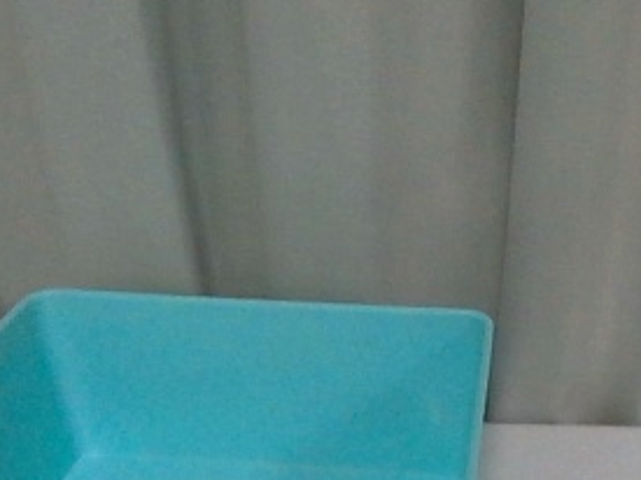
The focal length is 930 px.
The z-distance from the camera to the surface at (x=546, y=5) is 413 millimetres.
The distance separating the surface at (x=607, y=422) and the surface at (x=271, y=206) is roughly 235 millimetres.
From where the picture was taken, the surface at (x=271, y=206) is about 483 millimetres away.
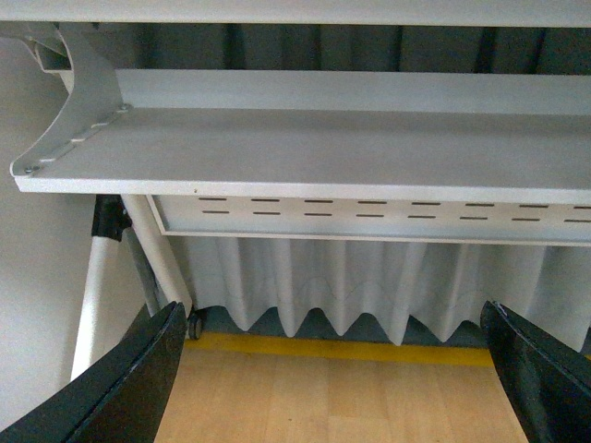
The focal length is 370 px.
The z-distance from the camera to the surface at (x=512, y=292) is 781 millimetres.
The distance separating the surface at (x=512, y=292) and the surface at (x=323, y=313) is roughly 412 millimetres.
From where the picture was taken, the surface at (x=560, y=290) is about 794 millimetres away.
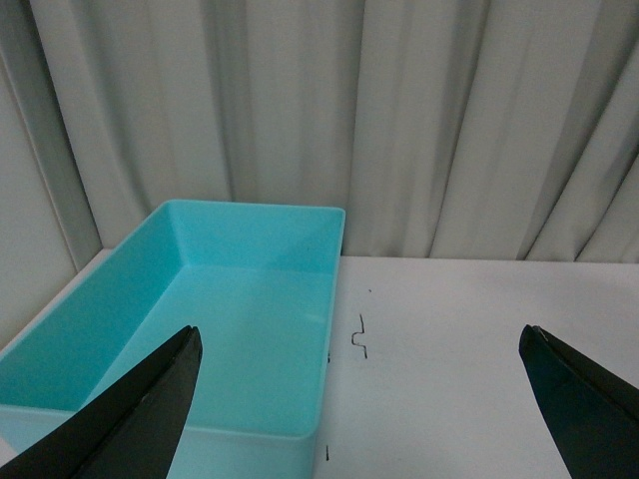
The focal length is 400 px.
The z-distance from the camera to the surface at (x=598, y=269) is 591 millimetres.
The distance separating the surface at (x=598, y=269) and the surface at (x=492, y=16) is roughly 404 millimetres.
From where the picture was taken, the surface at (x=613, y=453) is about 74 millimetres away.
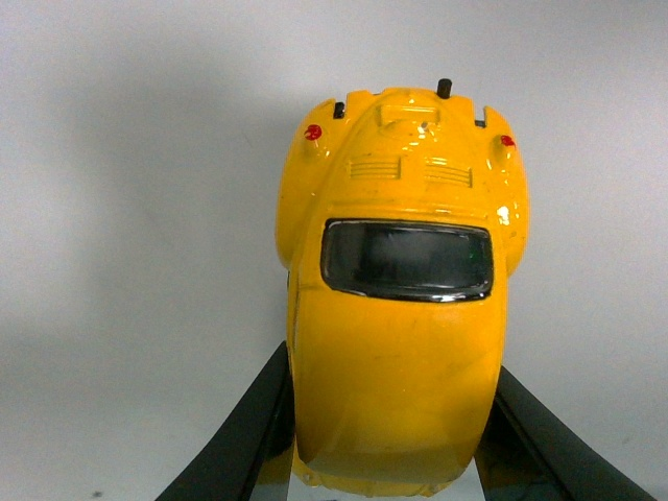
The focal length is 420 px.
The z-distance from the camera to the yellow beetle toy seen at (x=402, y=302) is 66 millimetres.
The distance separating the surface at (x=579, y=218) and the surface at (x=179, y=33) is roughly 141 millimetres.
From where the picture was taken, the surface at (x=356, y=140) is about 72 millimetres away.
